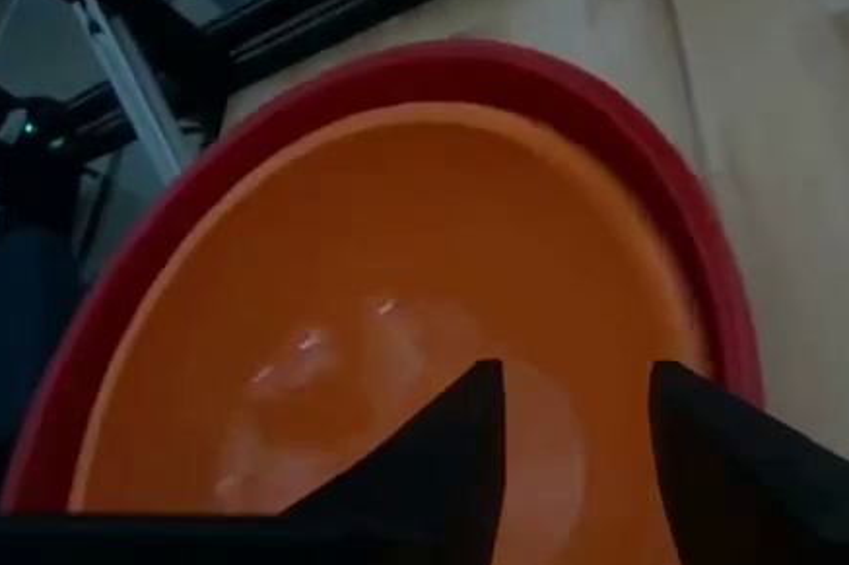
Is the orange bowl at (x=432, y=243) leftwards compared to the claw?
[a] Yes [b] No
[a] Yes
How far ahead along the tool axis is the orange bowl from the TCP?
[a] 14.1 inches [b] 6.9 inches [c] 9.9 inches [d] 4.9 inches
[d] 4.9 inches
